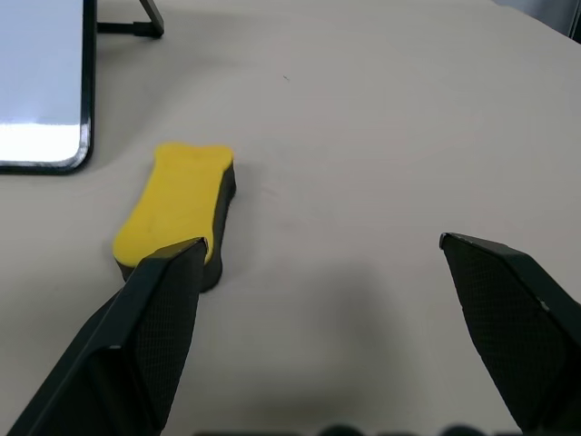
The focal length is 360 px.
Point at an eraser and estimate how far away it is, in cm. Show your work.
Location: (177, 206)
Opposite edges: (137, 202), (225, 218)
Apparent size = sqrt((225 - 137)^2 + (218 - 202)^2) = 89 px
Physical size ≈ 3.4 cm
Depth = focal length * physical size / apparent size = 360 * 3.4 / 89 = 13.8 cm
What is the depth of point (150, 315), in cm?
6.5
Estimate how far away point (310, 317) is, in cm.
11.9
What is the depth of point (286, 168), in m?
0.173
